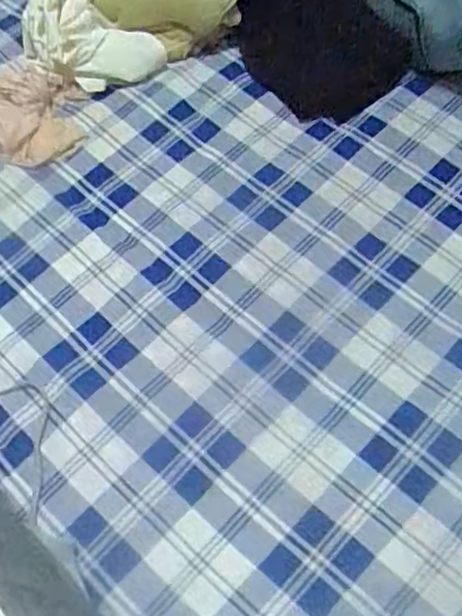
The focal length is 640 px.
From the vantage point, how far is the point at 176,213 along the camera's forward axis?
779 millimetres

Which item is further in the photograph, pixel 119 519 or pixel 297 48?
pixel 297 48

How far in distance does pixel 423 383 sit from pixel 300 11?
521mm

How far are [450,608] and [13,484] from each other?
436 mm

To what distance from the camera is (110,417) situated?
2.180ft

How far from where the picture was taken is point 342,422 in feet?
2.12

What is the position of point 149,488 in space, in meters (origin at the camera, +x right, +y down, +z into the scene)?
(-0.081, 0.180, 0.627)

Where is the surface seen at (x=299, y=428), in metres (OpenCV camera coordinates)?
(0.070, 0.124, 0.644)

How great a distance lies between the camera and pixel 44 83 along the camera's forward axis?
2.801ft

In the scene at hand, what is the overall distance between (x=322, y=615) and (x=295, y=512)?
9.3 cm

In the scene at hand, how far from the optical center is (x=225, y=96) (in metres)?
0.87

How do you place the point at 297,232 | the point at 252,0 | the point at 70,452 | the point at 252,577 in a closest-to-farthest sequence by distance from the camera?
the point at 252,577 < the point at 70,452 < the point at 297,232 < the point at 252,0

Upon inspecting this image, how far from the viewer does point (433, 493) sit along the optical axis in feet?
2.00

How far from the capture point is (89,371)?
688 millimetres

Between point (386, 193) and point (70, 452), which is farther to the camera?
point (386, 193)

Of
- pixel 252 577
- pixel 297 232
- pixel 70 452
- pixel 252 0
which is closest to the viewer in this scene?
pixel 252 577

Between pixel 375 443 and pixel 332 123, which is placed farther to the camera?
pixel 332 123

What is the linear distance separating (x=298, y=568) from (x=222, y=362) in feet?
0.73

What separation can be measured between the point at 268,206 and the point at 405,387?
10.87 inches

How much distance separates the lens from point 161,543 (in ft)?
1.98

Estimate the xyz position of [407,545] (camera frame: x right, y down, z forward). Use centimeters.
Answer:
(16.7, 22.5, 58.9)

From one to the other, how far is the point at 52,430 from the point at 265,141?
0.45 m

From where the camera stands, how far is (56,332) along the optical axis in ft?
2.34
